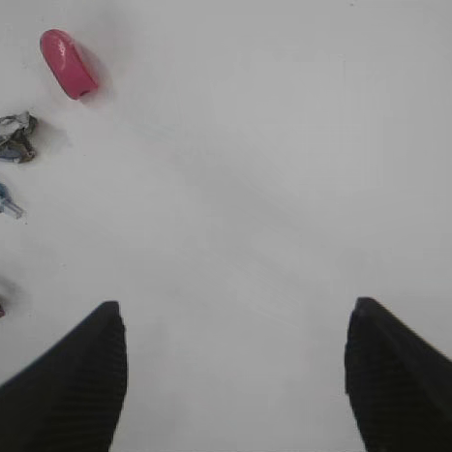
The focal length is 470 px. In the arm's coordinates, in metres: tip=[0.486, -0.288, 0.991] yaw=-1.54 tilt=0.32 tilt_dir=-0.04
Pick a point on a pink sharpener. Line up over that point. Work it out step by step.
Pink sharpener: at (69, 63)
Going straight down, the gripper lands at: (222, 218)
Error right in the picture ≈ -0.090 m
Error up in the picture ≈ 0.097 m
Picture right, in the arm's axes = (cos(yaw), sin(yaw)) = (cos(-1.54), sin(-1.54)) = (0.031, -1.000)
Picture up, in the arm's axes = (-sin(yaw), cos(yaw)) = (1.000, 0.031)
Move = error right * picture right + error up * picture up = -0.090 * (0.031, -1.000) + 0.097 * (1.000, 0.031) = (0.094, 0.093) m
New position = tip + move = (0.486, -0.288) + (0.094, 0.093) = (0.580, -0.195) m
Length of the move = sqrt(0.094^2 + 0.093^2) = 0.132 m
Lined up before the move (within 0.02 m)? 0.132 >= 0.02, so no
